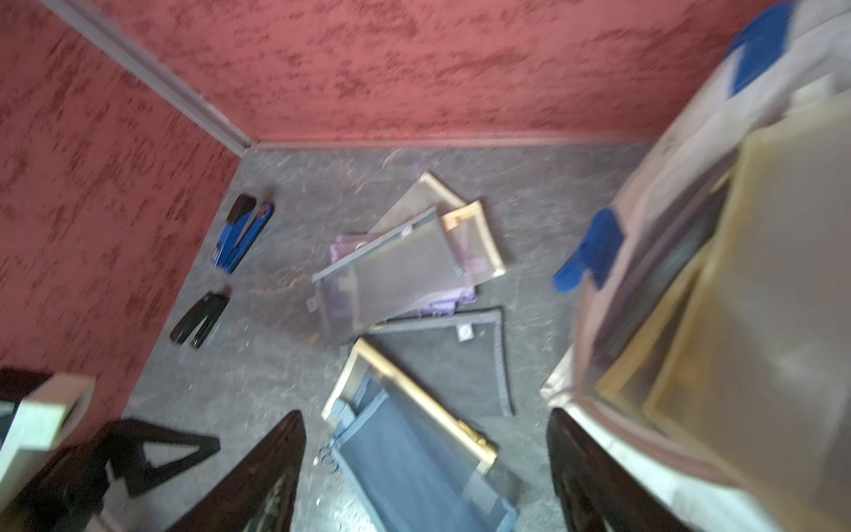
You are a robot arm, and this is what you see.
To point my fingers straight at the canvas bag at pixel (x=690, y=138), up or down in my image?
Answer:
Up
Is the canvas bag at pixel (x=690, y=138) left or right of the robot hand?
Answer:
Right
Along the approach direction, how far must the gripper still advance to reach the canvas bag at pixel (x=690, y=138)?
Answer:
5 in
